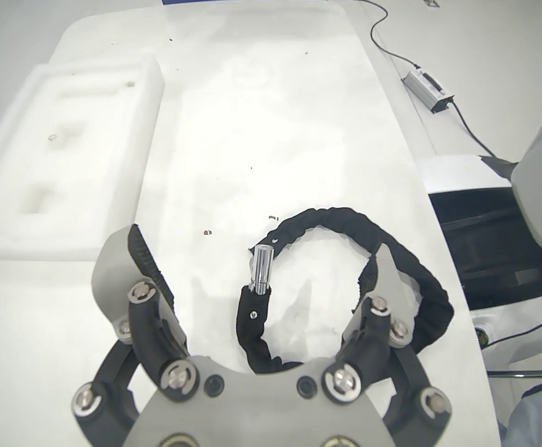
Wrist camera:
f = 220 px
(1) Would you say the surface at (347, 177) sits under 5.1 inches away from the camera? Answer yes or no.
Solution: No
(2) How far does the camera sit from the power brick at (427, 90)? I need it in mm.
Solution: 1190
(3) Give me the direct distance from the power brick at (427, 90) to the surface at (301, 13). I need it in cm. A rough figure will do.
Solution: 112
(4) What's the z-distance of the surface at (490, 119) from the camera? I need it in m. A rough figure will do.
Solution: 1.25
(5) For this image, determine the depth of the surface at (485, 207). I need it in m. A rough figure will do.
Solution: 0.60
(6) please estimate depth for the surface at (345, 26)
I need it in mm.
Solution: 437
